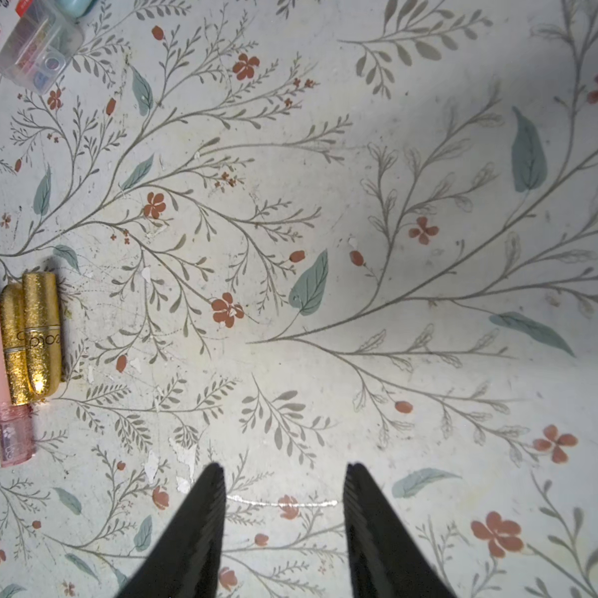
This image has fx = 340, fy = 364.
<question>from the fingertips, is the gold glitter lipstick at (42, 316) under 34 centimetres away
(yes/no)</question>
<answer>Yes</answer>
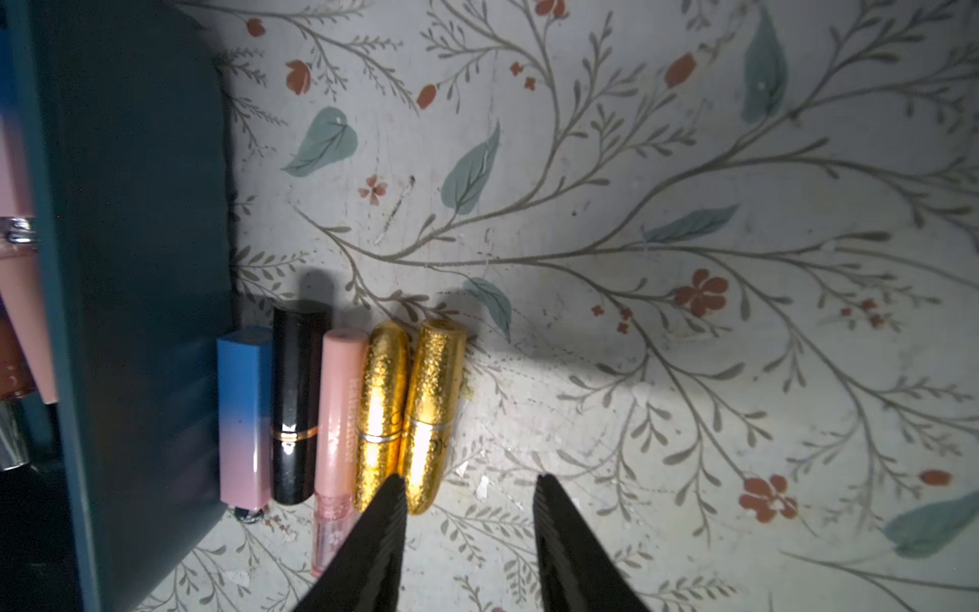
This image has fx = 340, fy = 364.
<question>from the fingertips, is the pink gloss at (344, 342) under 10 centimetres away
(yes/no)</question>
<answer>Yes</answer>
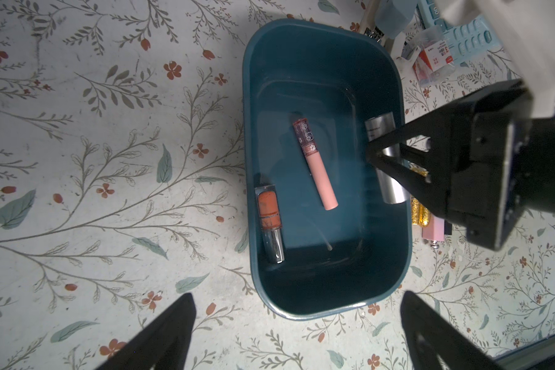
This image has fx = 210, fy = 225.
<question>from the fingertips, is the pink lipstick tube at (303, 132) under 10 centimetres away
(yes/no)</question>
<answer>No</answer>
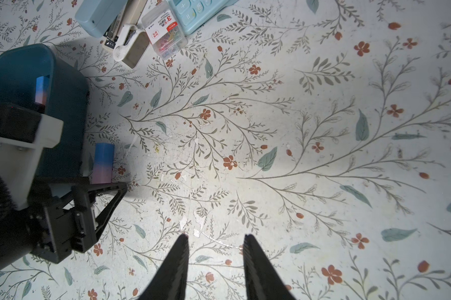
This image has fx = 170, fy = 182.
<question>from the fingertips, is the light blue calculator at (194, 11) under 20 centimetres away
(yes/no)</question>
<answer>No</answer>
